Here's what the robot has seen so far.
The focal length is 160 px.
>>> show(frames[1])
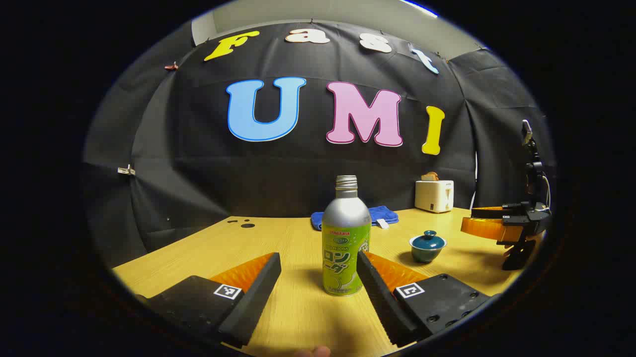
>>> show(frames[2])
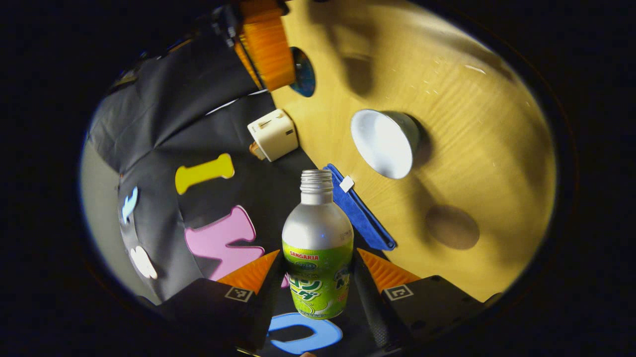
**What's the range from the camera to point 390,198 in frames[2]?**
Roughly 22.9 centimetres.

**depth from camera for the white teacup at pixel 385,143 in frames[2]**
Roughly 10.3 centimetres.

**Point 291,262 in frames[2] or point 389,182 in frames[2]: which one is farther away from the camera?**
Point 389,182 in frames[2].

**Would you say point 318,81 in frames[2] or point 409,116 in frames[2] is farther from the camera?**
Point 318,81 in frames[2].

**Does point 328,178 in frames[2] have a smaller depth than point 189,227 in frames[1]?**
Yes.

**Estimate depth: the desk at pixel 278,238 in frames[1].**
Roughly 39.4 centimetres.

